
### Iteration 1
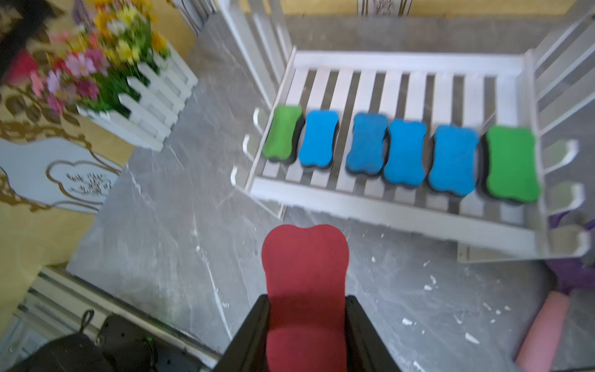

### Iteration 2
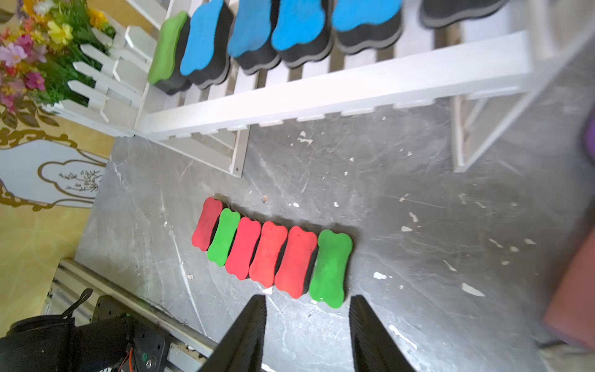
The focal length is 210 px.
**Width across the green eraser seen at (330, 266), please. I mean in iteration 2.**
About 3.4 centimetres.

